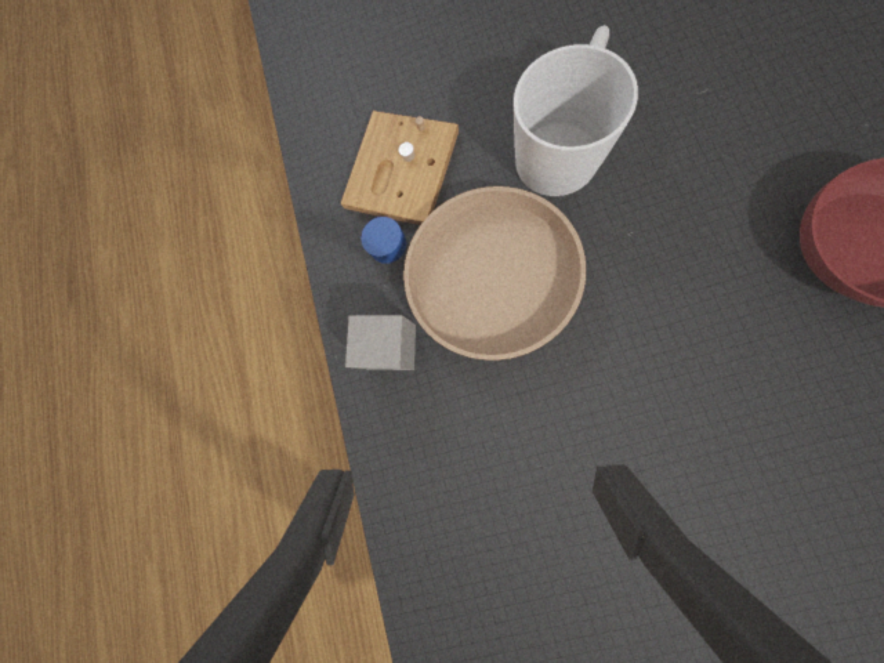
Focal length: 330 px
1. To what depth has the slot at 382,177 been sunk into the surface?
About 0.2in
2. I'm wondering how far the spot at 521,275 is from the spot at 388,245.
About 4.5in
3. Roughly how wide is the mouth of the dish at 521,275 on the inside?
About 5.3in
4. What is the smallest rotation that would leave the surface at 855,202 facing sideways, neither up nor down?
About 89 degrees
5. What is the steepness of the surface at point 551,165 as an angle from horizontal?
About 86 degrees
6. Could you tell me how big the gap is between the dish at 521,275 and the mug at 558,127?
About 0.5in
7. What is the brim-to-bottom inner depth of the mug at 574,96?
About 2.5in
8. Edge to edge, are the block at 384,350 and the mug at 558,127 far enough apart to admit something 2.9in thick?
Yes
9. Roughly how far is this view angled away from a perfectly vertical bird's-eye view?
About 12 degrees
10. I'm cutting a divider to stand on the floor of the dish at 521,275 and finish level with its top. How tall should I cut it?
About 0.7in
